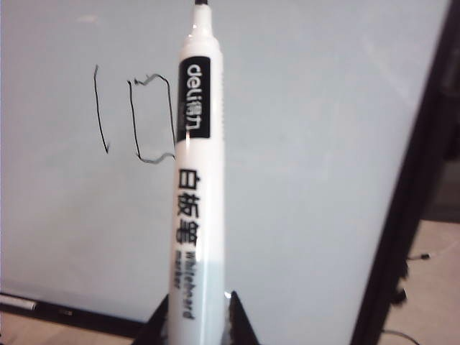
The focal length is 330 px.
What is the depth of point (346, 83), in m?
0.358
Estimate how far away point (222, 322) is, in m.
0.083
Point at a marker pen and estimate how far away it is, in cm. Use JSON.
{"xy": [198, 180], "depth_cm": 9.0}
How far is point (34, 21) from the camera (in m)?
0.402
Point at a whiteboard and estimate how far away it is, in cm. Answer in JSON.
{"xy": [310, 143], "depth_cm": 39.7}
